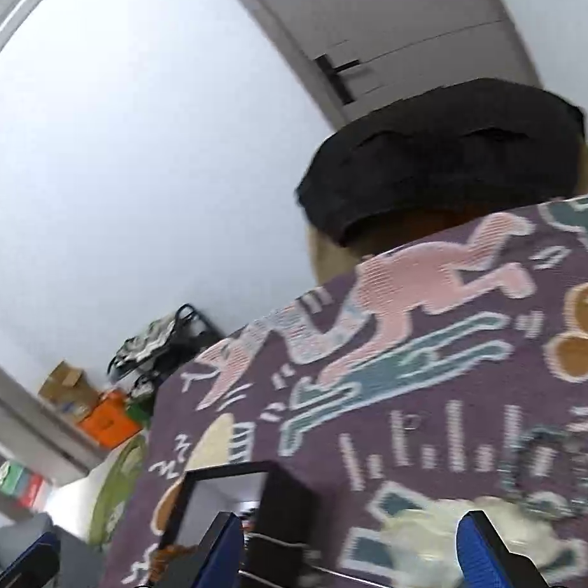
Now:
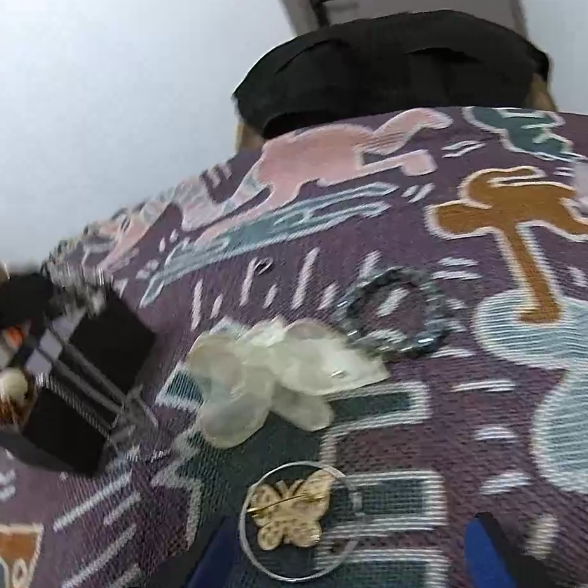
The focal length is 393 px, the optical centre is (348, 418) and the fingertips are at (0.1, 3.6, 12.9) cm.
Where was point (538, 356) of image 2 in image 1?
out of view
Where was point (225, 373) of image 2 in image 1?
[414, 542]
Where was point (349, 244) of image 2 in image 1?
[486, 395]
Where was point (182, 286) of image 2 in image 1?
[325, 437]
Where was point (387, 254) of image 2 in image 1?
[525, 408]
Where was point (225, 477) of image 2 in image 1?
out of view
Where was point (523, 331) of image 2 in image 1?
out of view
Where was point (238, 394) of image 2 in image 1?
[432, 562]
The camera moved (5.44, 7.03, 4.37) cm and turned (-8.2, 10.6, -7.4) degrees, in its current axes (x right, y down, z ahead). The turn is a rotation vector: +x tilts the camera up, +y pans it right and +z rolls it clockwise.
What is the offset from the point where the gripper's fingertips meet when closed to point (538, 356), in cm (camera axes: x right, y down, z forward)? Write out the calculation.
In image 1: out of view, so can't triangulate
Depth: about 16.3 cm
Right of the camera: about 8.7 cm
Down from the camera: about -2.8 cm
From the fingertips = (right, down, depth) - fingertips = (8.7, -2.8, 16.3) - (0.1, 3.6, 12.9) = (8.6, -6.4, 3.4) cm
Would closing now pinch that exact spot? no
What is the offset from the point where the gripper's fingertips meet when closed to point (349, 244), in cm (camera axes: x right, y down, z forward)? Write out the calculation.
In image 1: (486, 395)
Lens distortion: too large to triangulate
Depth: about 25.1 cm
Right of the camera: about 0.1 cm
Down from the camera: about -12.0 cm
From the fingertips = (right, down, depth) - fingertips = (0.1, -12.0, 25.1) - (0.1, 3.6, 12.9) = (0.0, -15.6, 12.2) cm
Would closing now pinch that exact spot? no
